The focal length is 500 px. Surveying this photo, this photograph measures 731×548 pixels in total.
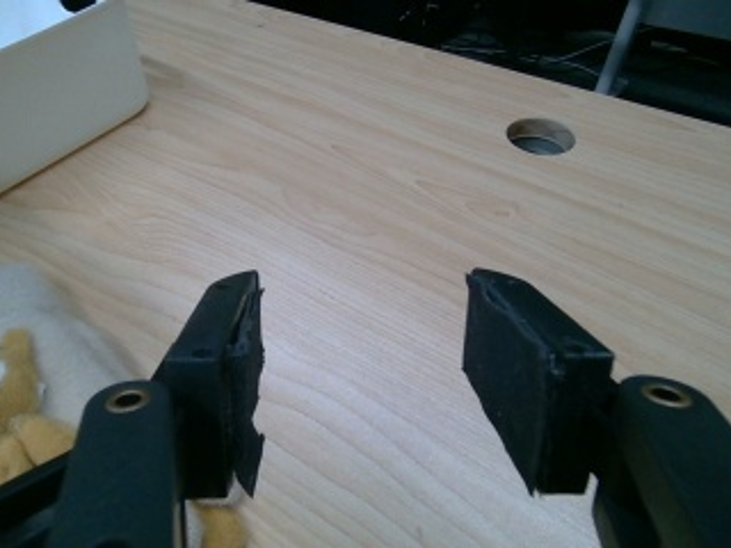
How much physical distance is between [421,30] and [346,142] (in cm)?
161.8

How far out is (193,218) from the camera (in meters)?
0.320

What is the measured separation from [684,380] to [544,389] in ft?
0.736

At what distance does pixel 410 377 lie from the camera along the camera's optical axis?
0.813 ft

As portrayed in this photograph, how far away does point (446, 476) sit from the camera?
0.217 metres

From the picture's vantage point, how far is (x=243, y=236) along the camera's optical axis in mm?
310

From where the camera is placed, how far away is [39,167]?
1.146 feet

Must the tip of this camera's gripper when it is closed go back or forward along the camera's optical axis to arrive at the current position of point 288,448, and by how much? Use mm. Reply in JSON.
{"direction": "forward", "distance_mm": 109}

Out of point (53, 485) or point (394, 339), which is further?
point (394, 339)

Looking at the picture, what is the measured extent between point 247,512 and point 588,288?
0.215 metres

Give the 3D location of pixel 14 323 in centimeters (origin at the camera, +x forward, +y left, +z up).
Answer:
(20.9, 15.8, -2.2)

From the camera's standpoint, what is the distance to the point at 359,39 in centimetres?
49.7

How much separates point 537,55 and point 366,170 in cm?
177.5

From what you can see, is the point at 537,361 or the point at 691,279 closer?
the point at 537,361

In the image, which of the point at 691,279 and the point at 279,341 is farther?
the point at 691,279

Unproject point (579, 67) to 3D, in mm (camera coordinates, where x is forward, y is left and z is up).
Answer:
(1806, -744, 725)

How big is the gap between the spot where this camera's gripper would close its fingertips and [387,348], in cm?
15.0

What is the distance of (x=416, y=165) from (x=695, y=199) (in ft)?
0.598

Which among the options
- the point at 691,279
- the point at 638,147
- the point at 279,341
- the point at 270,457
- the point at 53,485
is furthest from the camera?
the point at 638,147

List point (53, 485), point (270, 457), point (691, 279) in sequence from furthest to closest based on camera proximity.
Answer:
1. point (691, 279)
2. point (270, 457)
3. point (53, 485)

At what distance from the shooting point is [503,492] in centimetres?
21.3

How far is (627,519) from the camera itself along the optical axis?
2.68 inches

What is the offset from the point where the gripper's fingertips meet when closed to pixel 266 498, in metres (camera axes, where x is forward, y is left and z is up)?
(0.094, 0.041, -0.087)

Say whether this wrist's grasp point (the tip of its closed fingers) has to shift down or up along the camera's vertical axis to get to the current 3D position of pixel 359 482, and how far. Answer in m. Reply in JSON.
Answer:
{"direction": "down", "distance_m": 0.081}

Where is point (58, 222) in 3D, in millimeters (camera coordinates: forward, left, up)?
(316, 208, 35)

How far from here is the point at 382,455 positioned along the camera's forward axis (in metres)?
0.221

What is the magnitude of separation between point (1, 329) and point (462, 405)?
214mm
